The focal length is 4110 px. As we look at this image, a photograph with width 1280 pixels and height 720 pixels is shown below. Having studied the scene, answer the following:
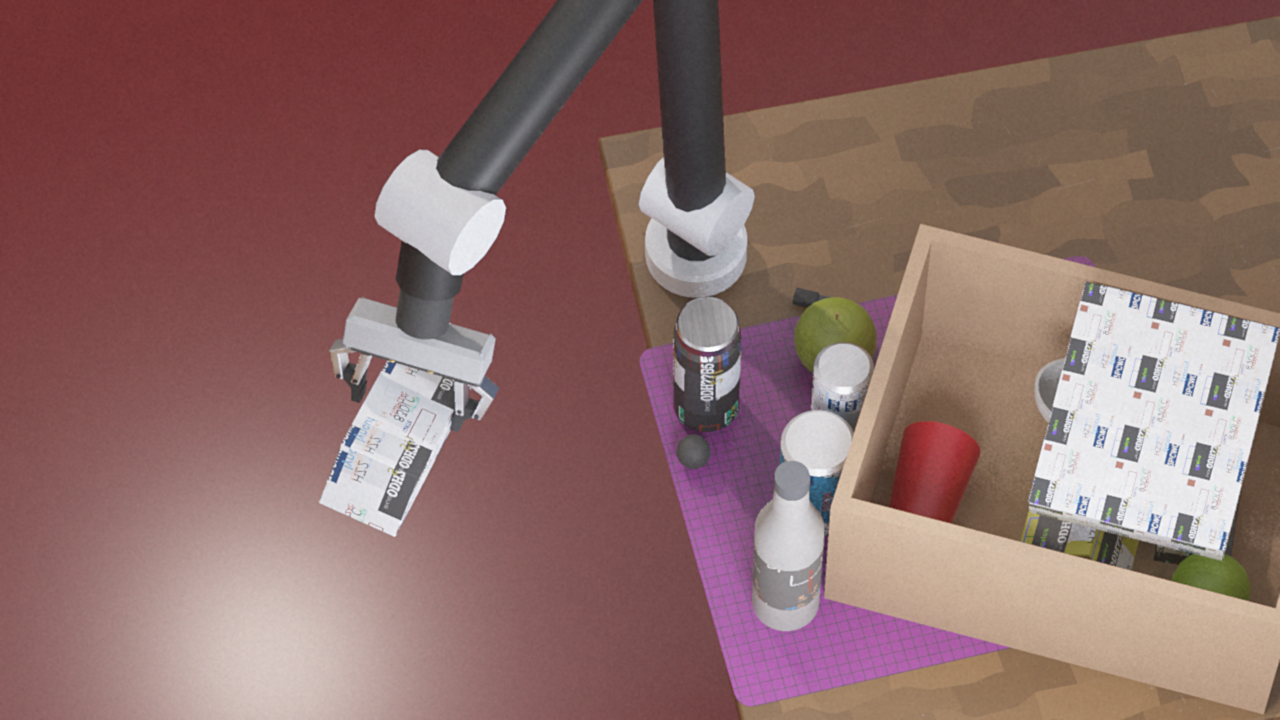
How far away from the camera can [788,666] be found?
363.3 cm

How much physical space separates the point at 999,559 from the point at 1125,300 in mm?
252

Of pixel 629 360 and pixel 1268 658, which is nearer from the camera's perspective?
pixel 1268 658

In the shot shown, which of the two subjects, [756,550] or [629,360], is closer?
[756,550]

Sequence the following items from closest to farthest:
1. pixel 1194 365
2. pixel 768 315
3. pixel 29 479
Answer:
pixel 1194 365
pixel 768 315
pixel 29 479

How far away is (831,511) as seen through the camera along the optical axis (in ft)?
11.568

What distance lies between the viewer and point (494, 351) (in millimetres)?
4612

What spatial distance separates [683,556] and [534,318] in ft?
1.135

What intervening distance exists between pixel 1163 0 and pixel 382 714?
1288mm

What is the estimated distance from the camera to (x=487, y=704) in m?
4.390

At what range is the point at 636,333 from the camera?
15.166ft

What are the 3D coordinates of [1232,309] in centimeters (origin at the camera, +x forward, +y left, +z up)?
(361.9, -52.2, 4.4)

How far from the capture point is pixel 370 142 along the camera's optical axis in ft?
15.600

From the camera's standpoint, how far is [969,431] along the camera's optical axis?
3.749 m

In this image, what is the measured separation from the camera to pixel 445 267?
3329mm

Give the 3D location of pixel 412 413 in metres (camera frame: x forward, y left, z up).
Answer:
(3.429, 0.190, -0.045)

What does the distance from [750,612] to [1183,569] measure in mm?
385
